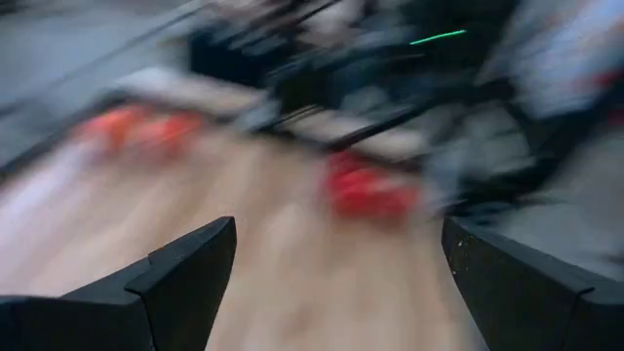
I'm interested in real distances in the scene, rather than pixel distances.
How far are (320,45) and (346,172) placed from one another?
258 mm

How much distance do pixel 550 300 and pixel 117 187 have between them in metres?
0.582

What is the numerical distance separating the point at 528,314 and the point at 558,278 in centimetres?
1.2

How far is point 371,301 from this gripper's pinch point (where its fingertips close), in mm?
392

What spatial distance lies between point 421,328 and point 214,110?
0.609 m

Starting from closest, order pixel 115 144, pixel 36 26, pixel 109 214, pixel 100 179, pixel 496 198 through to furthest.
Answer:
pixel 109 214, pixel 100 179, pixel 115 144, pixel 496 198, pixel 36 26

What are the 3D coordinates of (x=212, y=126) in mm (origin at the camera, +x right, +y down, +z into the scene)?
(-219, -111, 678)

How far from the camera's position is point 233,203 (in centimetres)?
54.4

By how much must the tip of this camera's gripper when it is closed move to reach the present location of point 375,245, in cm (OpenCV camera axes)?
(9.6, 9.6, 43.3)

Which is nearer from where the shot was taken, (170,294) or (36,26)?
(170,294)

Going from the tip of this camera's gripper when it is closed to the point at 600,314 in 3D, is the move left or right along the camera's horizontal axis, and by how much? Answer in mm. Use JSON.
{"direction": "right", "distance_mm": 40}

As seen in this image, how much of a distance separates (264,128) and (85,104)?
1.126 feet

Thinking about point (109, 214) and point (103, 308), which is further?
point (109, 214)

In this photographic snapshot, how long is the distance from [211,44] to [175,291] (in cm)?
180.8

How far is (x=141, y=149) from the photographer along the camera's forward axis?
59.1 centimetres

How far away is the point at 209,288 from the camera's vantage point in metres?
0.085

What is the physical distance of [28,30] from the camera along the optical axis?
97.04 inches

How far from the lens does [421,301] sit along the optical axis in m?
0.477

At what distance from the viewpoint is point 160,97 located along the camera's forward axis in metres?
0.727

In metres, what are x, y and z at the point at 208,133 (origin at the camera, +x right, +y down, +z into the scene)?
(-0.218, -0.092, 0.648)

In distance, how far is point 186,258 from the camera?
0.074 metres

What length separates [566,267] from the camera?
70 mm

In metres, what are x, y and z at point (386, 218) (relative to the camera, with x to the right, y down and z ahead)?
(0.137, 0.077, 0.597)

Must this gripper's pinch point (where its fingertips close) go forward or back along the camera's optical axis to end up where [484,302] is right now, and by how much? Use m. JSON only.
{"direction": "back", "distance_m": 0.024}

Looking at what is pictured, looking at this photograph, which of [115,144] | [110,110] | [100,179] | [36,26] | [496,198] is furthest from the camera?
[36,26]

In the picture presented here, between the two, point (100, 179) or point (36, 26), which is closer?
point (100, 179)

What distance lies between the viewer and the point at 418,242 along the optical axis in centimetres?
57.0
